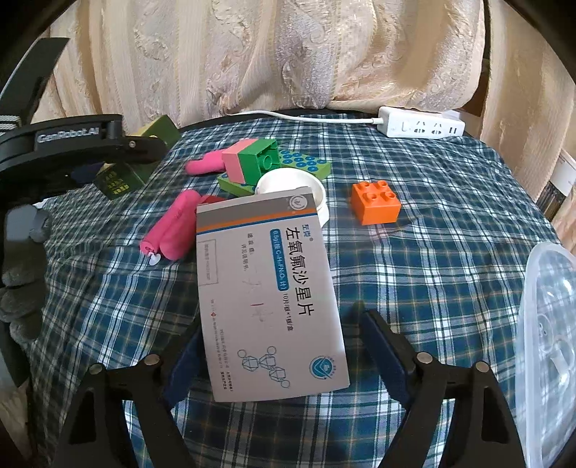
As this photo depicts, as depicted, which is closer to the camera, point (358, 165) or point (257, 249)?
point (257, 249)

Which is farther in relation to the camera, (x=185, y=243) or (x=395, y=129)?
(x=395, y=129)

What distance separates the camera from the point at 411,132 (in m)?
0.273

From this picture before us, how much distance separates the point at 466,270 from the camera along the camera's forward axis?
130mm

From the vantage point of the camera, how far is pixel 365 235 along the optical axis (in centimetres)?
16.0

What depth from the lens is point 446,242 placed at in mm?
147

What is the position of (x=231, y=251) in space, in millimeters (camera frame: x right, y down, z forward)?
(-27, -1, 102)

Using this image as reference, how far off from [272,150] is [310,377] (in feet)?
0.554

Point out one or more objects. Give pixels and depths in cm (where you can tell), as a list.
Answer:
- clear plastic container [547, 342]
- white medicine box [266, 281]: 9.7 cm
- white power strip [421, 124]: 26.3 cm
- white round cup [288, 184]
- orange brick [376, 202]: 15.5 cm

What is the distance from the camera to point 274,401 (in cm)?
9.6

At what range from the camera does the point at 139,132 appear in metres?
0.132

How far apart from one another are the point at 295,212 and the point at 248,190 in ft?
0.306

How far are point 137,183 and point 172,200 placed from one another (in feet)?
0.288

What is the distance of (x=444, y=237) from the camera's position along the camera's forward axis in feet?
0.493

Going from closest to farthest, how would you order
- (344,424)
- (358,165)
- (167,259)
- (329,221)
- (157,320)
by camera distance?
(344,424), (157,320), (167,259), (329,221), (358,165)

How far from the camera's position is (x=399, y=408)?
85mm

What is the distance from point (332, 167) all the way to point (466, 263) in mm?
164

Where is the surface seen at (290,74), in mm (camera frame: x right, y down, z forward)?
(1, -292, 275)
